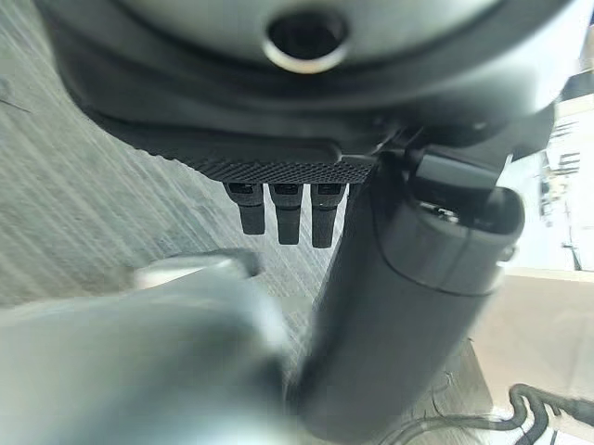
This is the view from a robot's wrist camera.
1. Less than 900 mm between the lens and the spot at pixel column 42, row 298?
Yes.
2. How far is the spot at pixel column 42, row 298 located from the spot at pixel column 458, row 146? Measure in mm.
Approximately 658 mm.
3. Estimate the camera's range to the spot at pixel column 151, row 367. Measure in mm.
Approximately 101 mm.
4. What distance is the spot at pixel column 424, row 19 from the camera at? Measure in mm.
41 mm from the camera.
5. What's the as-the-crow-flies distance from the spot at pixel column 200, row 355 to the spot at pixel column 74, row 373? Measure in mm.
The distance is about 69 mm.
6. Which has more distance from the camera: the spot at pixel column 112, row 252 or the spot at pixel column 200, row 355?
the spot at pixel column 112, row 252
